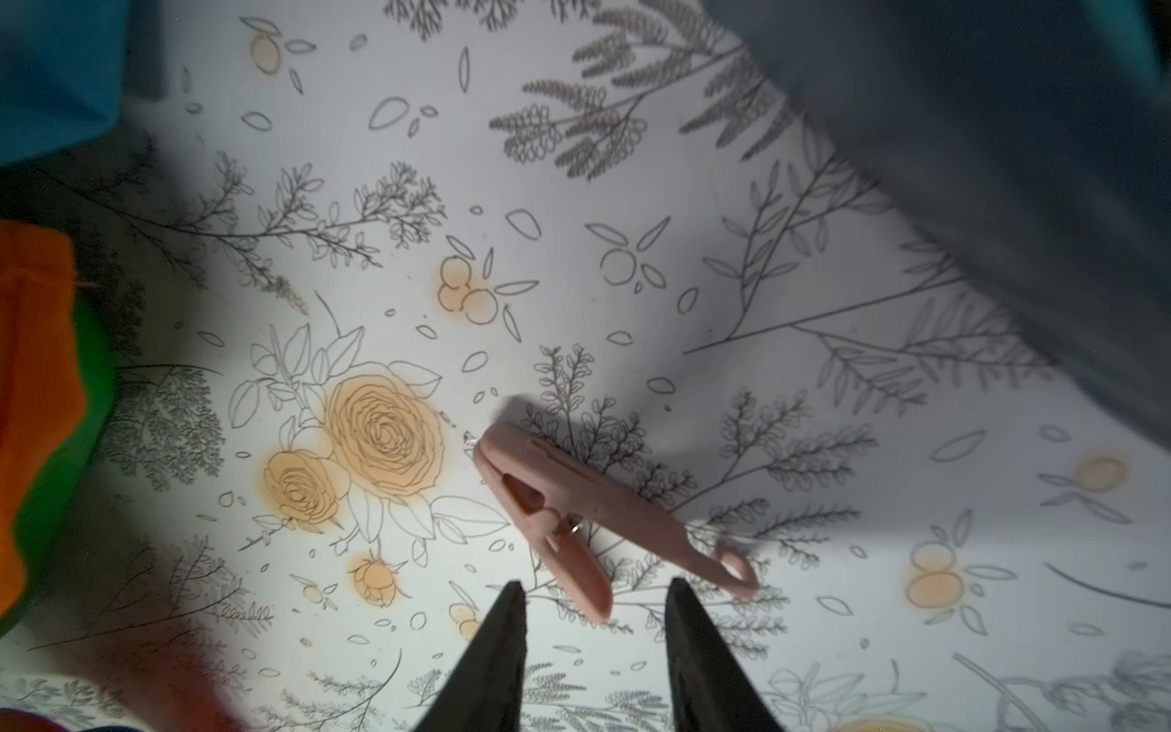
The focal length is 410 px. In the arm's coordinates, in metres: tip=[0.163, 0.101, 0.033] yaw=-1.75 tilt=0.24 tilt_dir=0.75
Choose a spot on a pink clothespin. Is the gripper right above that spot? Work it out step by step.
Pink clothespin: pixel (571, 500)
Spot straight below the gripper: (610, 529)
Offset right in the image ≈ -0.008 m
Offset up in the image ≈ 0.017 m
Image right, in the arm's axes = (cos(yaw), sin(yaw)) = (cos(-1.75), sin(-1.75)) = (-0.178, -0.984)
Image up, in the arm's axes = (-sin(yaw), cos(yaw)) = (0.984, -0.178)
Move = offset right × image right + offset up × image up = -0.008 × (-0.178, -0.984) + 0.017 × (0.984, -0.178) = (0.018, 0.005) m
New position = tip + move = (0.163, 0.101) + (0.018, 0.005) = (0.181, 0.106) m
Distance to move = √(0.018² + 0.005²) = 0.019 m
Lined up (within 0.02 m)? 0.019 < 0.02, so yes
